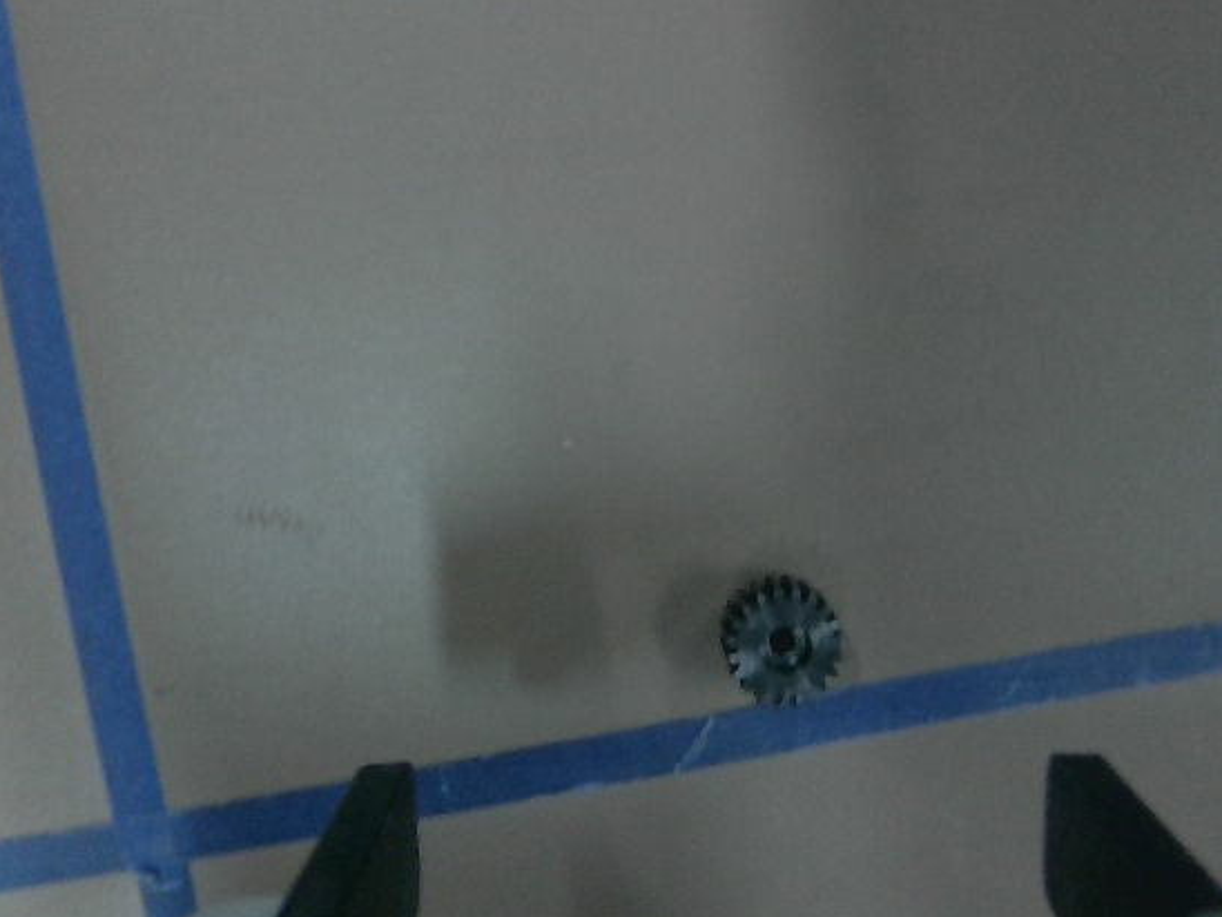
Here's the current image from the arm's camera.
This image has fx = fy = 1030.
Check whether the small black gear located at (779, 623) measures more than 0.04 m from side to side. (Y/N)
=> N
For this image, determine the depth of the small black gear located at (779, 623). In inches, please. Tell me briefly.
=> The small black gear located at (779, 623) lies at roughly 7.5 in from the camera.
